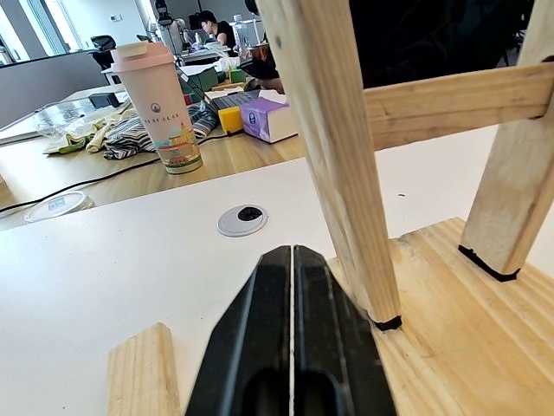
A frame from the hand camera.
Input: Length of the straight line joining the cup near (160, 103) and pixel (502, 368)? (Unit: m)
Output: 0.477 m
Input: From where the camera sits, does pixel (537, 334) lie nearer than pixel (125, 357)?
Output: Yes
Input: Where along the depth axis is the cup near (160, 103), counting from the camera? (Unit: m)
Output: 0.397 m
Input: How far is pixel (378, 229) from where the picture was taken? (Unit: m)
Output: 0.122 m
